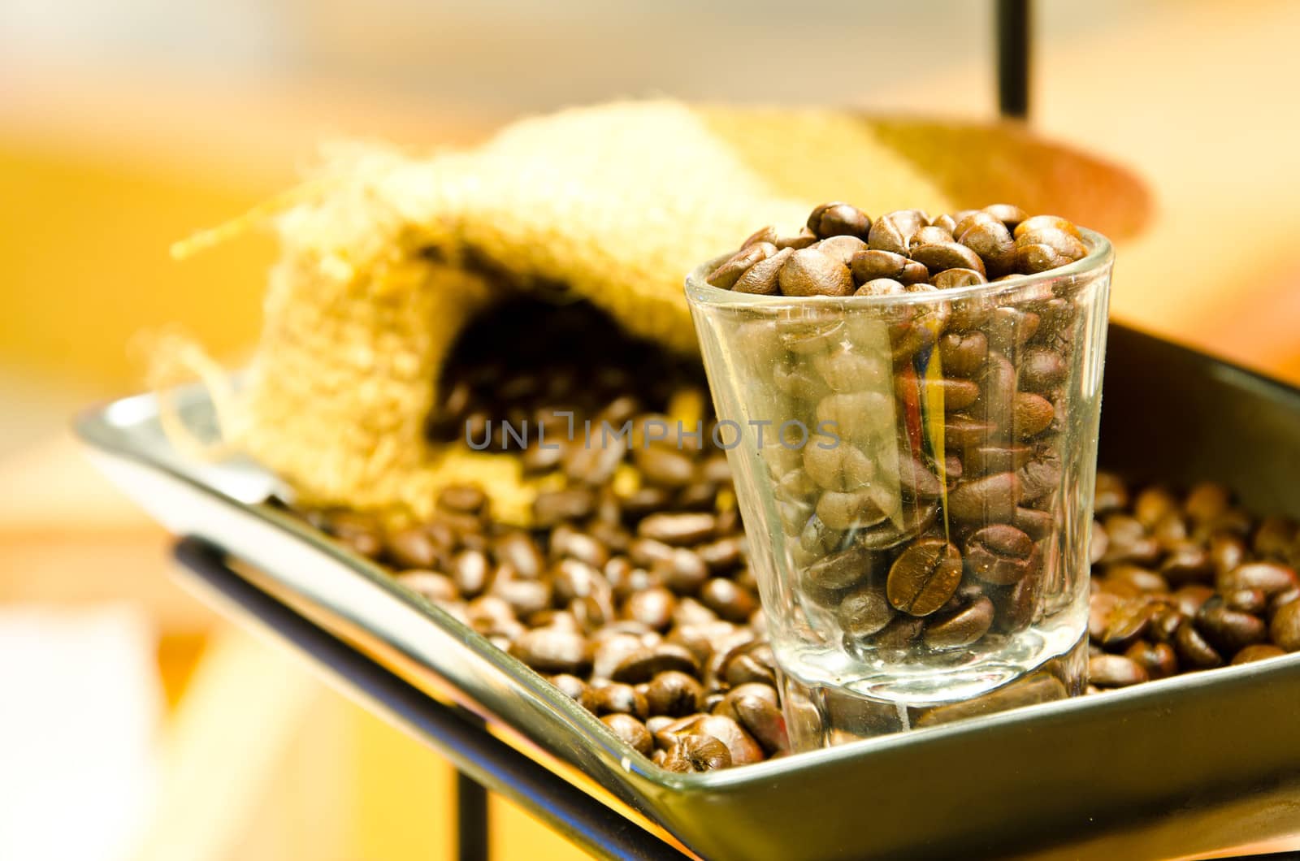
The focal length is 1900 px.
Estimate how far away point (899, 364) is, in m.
0.212
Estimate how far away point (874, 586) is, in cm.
22.1
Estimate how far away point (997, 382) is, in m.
0.213
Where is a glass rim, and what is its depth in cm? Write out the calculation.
Pixel: (907, 298)
Edges: (689, 298), (1111, 263)
Size in the image = sqrt((1111 - 689)^2 + (298 - 263)^2) = 423 px
True size: about 4.8 cm
Distance = focal length * true size / size in the image = 1900 * 4.8 / 423 = 21.6 cm
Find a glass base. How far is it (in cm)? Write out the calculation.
Pixel: (909, 713)
Edges: (786, 724), (1085, 677)
Size in the image = sqrt((1085 - 786)^2 + (724 - 677)^2) = 303 px
True size: about 3.7 cm
Distance = focal length * true size / size in the image = 1900 * 3.7 / 303 = 23.2 cm
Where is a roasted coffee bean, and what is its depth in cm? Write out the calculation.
Pixel: (654, 664)
Edges: (610, 674), (695, 655)
Size in the image = sqrt((695 - 610)^2 + (674 - 655)^2) = 87 px
True size: about 1.2 cm
Distance = focal length * true size / size in the image = 1900 * 1.2 / 87 = 26.2 cm
